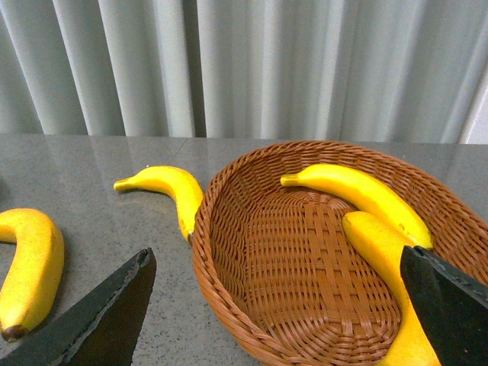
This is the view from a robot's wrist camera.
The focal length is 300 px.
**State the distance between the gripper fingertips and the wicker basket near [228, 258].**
~19.2 centimeters.

